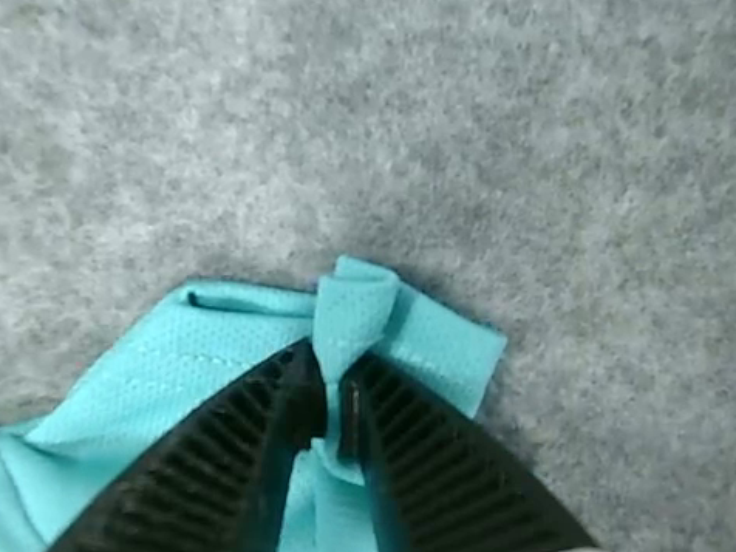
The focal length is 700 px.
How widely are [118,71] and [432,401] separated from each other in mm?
72

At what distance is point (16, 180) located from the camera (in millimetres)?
117

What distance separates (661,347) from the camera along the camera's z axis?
0.122 m

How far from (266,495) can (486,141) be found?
6.4 centimetres

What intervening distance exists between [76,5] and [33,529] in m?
0.091

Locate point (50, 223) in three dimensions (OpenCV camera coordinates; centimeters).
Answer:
(-5.3, -0.9, 11.9)

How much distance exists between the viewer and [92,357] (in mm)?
127

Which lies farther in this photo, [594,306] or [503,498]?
[594,306]

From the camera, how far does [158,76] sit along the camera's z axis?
0.363ft

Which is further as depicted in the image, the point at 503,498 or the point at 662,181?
the point at 662,181

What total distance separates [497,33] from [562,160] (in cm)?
2.3

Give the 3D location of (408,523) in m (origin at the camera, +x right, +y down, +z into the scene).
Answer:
(0.005, 0.032, 0.091)

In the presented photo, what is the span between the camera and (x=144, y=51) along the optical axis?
10.9 cm

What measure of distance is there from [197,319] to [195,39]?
4.5cm

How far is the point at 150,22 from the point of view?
0.354ft

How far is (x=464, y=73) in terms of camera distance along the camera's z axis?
0.109m

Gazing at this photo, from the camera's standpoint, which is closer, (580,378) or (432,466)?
(432,466)

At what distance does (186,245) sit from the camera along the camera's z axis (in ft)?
0.391

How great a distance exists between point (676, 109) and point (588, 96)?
1.4cm

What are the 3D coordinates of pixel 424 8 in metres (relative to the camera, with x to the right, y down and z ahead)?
(0.009, -0.041, 0.106)

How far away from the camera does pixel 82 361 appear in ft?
0.417
